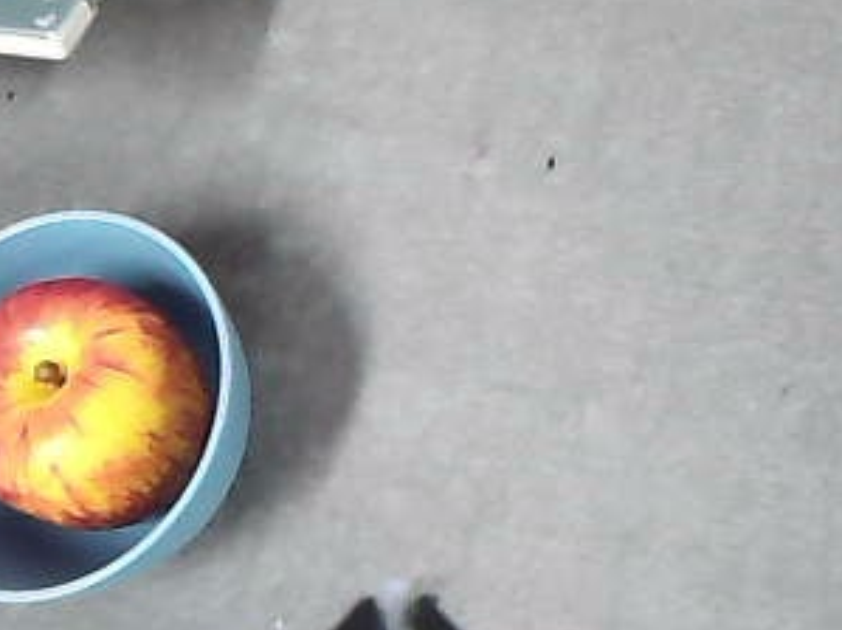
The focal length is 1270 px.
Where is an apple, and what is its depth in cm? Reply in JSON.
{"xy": [80, 400], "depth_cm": 36.3}
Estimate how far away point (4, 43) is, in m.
0.383
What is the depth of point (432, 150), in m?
0.425
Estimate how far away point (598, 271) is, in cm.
39.4
